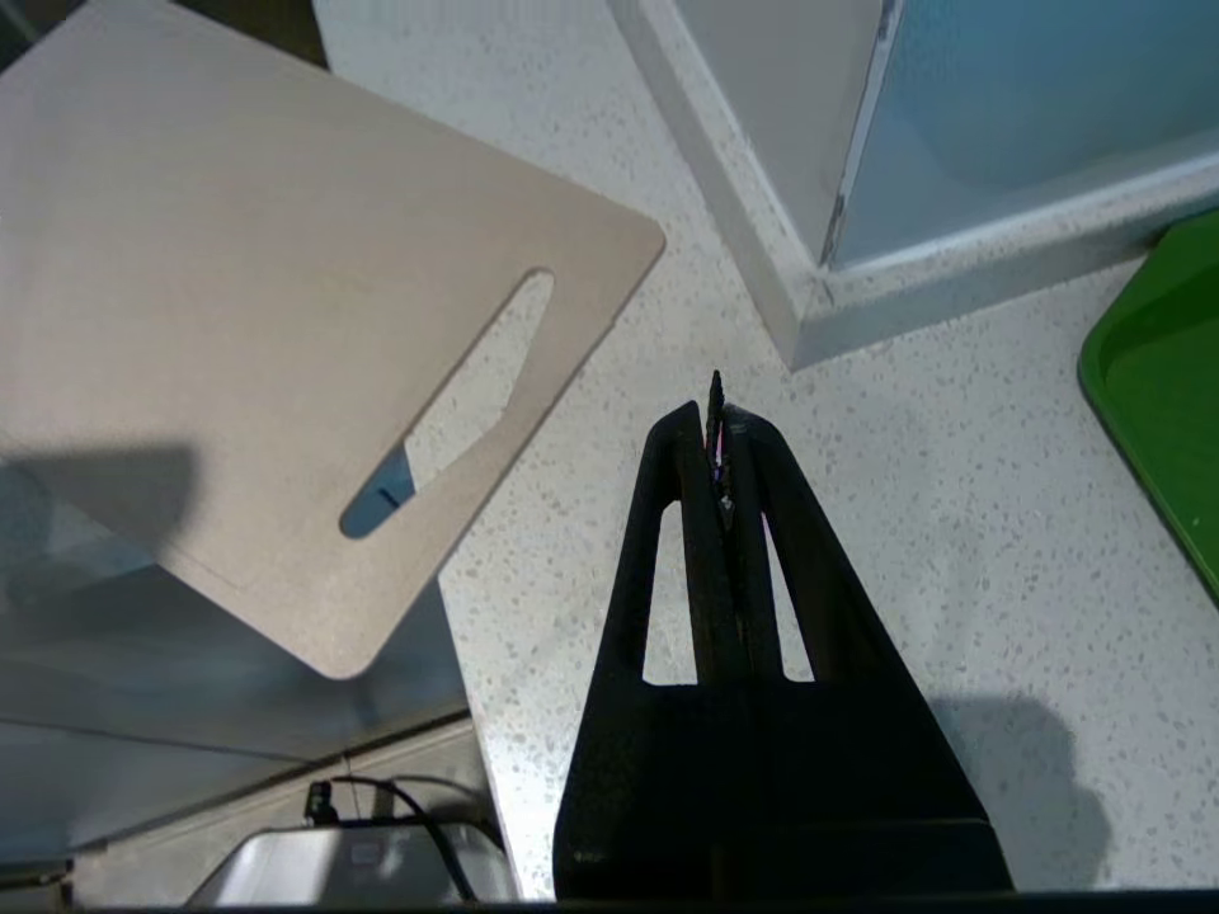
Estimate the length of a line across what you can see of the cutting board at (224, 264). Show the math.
Actual span ≈ 24.4 cm
Edge pixels: (66, 498), (346, 85)
Span in the image = sqrt((346 - 66)^2 + (498 - 85)^2) = 499 px
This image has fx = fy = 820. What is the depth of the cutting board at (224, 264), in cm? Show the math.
Distance = focal length * actual span / span in the image = 820 * 24.4 / 499 = 40.1 cm
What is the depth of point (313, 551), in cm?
33.1
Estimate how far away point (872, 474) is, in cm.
33.7
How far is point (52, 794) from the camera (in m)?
0.765
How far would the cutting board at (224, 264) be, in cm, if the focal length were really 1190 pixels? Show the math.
Distance = focal length * actual span / span in the image = 1190 * 24.4 / 499 = 58.2 cm
